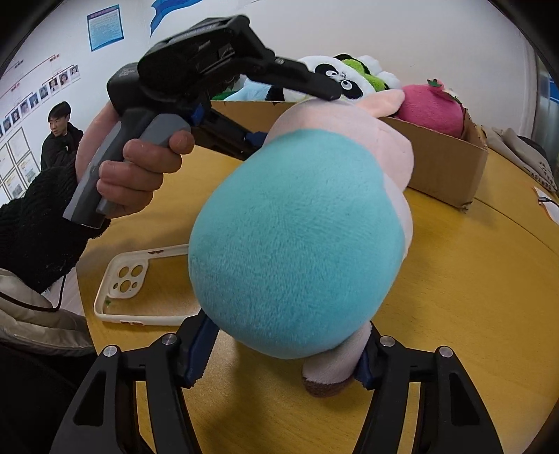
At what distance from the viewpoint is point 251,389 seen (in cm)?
10.1

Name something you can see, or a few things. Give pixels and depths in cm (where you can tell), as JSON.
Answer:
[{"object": "grey pouch", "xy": [517, 154]}, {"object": "table", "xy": [471, 279]}, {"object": "light blue plush", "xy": [252, 91], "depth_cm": 30.2}, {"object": "person", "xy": [59, 136]}, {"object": "white phone case", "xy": [147, 286], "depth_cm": 16.0}, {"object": "plush pig", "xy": [297, 224], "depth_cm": 5.5}]

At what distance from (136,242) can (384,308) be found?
245mm

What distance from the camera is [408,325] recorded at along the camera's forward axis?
0.112m

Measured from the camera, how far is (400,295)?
128 mm

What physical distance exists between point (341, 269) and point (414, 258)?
0.429 ft

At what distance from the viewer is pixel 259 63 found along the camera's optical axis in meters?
0.079

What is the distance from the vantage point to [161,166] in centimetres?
11.8

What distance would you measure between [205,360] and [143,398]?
0.080 metres

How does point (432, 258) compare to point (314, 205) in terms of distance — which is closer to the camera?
point (314, 205)

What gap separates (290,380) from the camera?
0.339 feet

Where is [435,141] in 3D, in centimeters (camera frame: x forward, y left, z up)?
(16.4, -16.7, 10.6)

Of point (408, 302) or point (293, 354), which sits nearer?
point (293, 354)

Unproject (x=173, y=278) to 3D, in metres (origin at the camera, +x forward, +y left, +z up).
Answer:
(0.164, 0.088, -0.031)

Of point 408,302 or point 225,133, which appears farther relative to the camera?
point 225,133

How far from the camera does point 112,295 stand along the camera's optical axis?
0.155 meters

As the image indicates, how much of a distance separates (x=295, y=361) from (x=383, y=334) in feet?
0.185

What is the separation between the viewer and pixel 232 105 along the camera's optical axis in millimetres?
283
